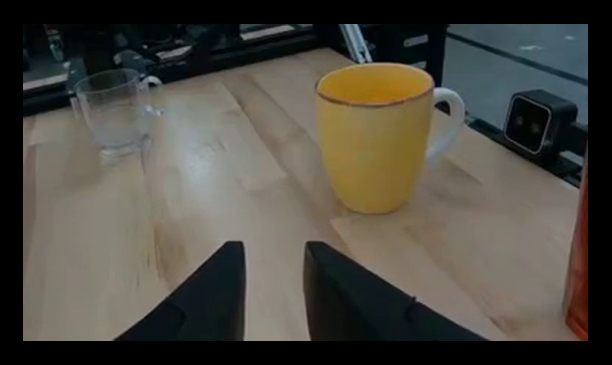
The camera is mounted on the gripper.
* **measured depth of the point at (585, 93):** 269.7 cm
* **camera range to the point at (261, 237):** 38.9 cm
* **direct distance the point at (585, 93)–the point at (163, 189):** 278.3 cm
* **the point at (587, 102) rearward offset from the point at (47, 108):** 192.4 cm
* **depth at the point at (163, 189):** 46.2 cm
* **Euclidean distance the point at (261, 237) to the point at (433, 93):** 17.1 cm
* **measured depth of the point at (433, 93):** 36.3 cm
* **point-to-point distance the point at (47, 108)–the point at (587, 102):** 265.0 cm
